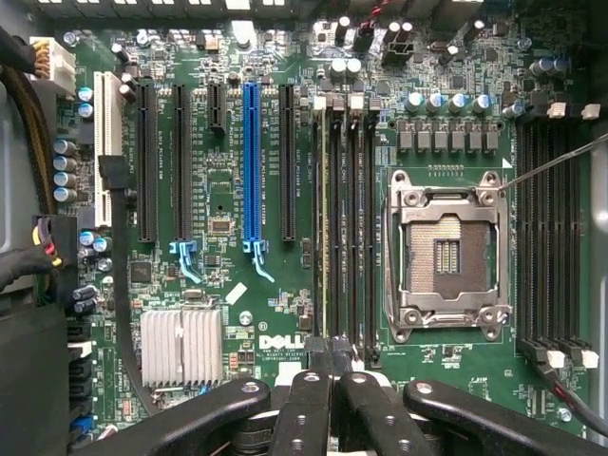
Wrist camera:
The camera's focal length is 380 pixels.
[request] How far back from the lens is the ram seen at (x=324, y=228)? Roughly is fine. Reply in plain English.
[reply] The camera is 21 cm from the ram seen at (x=324, y=228).
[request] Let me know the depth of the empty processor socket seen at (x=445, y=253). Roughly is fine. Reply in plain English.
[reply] Maybe 22 cm.
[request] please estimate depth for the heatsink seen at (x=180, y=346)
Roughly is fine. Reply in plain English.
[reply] About 21 cm.
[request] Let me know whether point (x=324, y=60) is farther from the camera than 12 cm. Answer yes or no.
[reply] Yes.
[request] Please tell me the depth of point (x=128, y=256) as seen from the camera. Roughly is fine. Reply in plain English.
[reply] 22 cm.
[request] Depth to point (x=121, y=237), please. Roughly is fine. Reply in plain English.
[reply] Around 21 cm.
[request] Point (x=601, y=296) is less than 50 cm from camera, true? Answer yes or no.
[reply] Yes.
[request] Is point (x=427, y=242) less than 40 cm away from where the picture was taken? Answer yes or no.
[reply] Yes.
